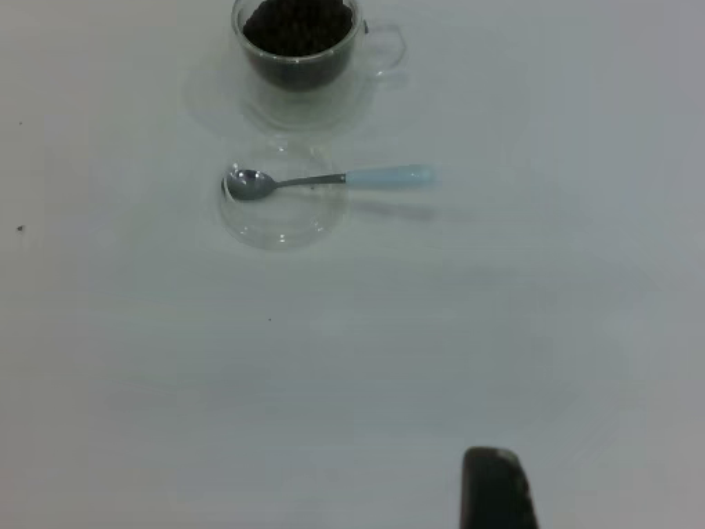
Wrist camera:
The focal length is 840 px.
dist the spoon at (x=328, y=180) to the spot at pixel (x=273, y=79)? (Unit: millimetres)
78mm
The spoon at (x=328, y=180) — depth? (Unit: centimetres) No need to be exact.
59cm
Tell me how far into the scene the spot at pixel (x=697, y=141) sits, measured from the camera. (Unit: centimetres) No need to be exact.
60cm
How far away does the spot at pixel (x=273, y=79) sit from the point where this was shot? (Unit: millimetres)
578mm
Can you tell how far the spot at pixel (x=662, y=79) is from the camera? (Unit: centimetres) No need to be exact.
64cm
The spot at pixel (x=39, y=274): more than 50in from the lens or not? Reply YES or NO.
NO
